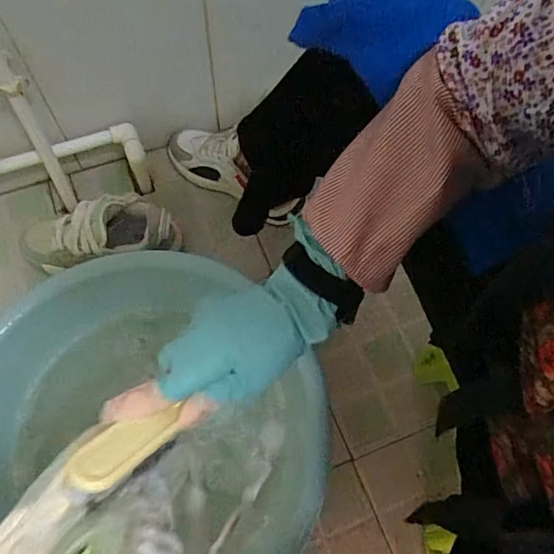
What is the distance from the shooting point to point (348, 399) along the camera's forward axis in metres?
0.723

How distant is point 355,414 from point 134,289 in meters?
0.358

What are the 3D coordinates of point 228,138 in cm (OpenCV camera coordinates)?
(-7.3, -20.7, 73.9)

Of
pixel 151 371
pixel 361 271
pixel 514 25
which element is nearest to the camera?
pixel 514 25

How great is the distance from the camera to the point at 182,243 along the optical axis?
82.0 centimetres

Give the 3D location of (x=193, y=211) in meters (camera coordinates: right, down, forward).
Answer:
(-0.139, -0.110, 0.830)

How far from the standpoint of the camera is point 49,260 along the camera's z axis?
0.729 m

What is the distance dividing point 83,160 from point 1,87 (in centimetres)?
23.3

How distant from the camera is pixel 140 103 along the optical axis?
0.826 m

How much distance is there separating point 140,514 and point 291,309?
0.575ft

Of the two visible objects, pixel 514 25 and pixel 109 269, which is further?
pixel 109 269

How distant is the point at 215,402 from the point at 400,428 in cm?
41.8

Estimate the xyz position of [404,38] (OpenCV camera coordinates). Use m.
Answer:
(0.114, -0.212, 0.442)

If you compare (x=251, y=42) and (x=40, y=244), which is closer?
(x=40, y=244)

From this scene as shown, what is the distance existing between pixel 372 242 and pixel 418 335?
1.408 ft

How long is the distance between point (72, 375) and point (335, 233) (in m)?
0.472

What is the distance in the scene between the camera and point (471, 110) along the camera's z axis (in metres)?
0.328

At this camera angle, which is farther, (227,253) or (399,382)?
(227,253)

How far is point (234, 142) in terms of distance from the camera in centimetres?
73.7

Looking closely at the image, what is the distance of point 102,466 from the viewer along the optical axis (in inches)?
12.65

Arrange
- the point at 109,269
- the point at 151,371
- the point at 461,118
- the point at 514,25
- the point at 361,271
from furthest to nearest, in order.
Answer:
the point at 151,371 > the point at 109,269 > the point at 361,271 > the point at 461,118 > the point at 514,25

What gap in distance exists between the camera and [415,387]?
2.393ft

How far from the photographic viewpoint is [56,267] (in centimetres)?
74.4
